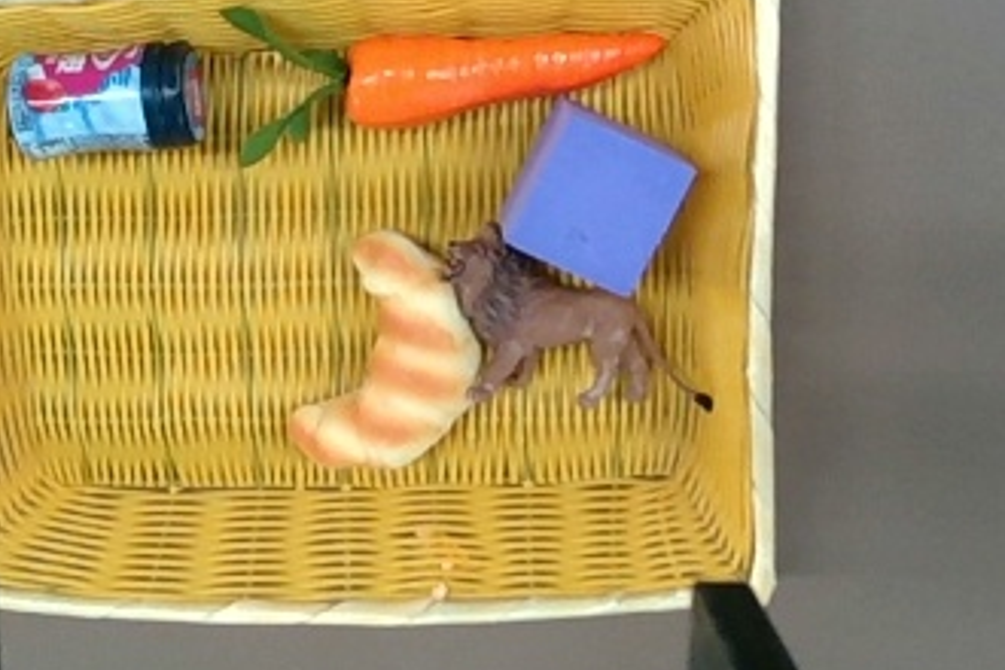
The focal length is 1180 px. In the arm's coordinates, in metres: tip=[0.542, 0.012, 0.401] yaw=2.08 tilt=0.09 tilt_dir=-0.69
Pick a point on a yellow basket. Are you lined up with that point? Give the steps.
Yellow basket: at (117, 318)
Going straight down, the gripper lands at: (471, 180)
Gap right in the picture ≈ -0.175 m
Gap up in the picture ≈ -0.069 m
Picture right, in the arm's axes = (cos(yaw), sin(yaw)) = (cos(2.08), sin(2.08)) = (-0.487, 0.873)
Picture up, in the arm's axes = (-sin(yaw), cos(yaw)) = (-0.873, -0.487)
Move = gap right * picture right + gap up * picture up = -0.175 * (-0.487, 0.873) + (-0.069) * (-0.873, -0.487) = (0.145, -0.119) m
New position = tip + move = (0.542, 0.012) + (0.145, -0.119) = (0.687, -0.107) m
Length of the move = sqrt(0.145^2 + (-0.119)^2) = 0.188 m
Lined up (within 0.02 m)? 0.188 >= 0.02, so no
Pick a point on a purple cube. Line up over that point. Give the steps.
Purple cube: at (598, 190)
Going straight down, the gripper lands at: (471, 180)
Gap right in the picture ≈ 0.055 m
Gap up in the picture ≈ 0.005 m
Picture right, in the arm's axes = (cos(yaw), sin(yaw)) = (cos(2.08), sin(2.08)) = (-0.487, 0.873)
Picture up, in the arm's axes = (-sin(yaw), cos(yaw)) = (-0.873, -0.487)
Move = gap right * picture right + gap up * picture up = 0.055 * (-0.487, 0.873) + 0.005 * (-0.873, -0.487) = (-0.031, 0.046) m
New position = tip + move = (0.542, 0.012) + (-0.031, 0.046) = (0.511, 0.058) m
Length of the move = sqrt((-0.031)^2 + 0.046^2) = 0.055 m
Already lined up (within 0.02 m)? 0.055 >= 0.02, so no
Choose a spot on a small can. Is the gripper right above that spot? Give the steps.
Small can: at (117, 98)
Going straight down, the gripper lands at: (471, 180)
Gap right in the picture ≈ -0.151 m
Gap up in the picture ≈ 0.043 m
Picture right, in the arm's axes = (cos(yaw), sin(yaw)) = (cos(2.08), sin(2.08)) = (-0.487, 0.873)
Picture up, in the arm's axes = (-sin(yaw), cos(yaw)) = (-0.873, -0.487)
Move = gap right * picture right + gap up * picture up = -0.151 * (-0.487, 0.873) + 0.043 * (-0.873, -0.487) = (0.036, -0.153) m
New position = tip + move = (0.542, 0.012) + (0.036, -0.153) = (0.578, -0.141) m
Length of the move = sqrt(0.036^2 + (-0.153)^2) = 0.157 m
Lined up (within 0.02 m)? 0.157 >= 0.02, so no
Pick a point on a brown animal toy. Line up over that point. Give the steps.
Brown animal toy: at (519, 309)
Going straight down, the gripper lands at: (471, 180)
Gap right in the picture ≈ 0.023 m
Gap up in the picture ≈ -0.054 m
Picture right, in the arm's axes = (cos(yaw), sin(yaw)) = (cos(2.08), sin(2.08)) = (-0.487, 0.873)
Picture up, in the arm's axes = (-sin(yaw), cos(yaw)) = (-0.873, -0.487)
Move = gap right * picture right + gap up * picture up = 0.023 * (-0.487, 0.873) + (-0.054) * (-0.873, -0.487) = (0.036, 0.046) m
New position = tip + move = (0.542, 0.012) + (0.036, 0.046) = (0.578, 0.058) m
Length of the move = sqrt(0.036^2 + 0.046^2) = 0.058 m
Already lined up (within 0.02 m)? 0.058 >= 0.02, so no
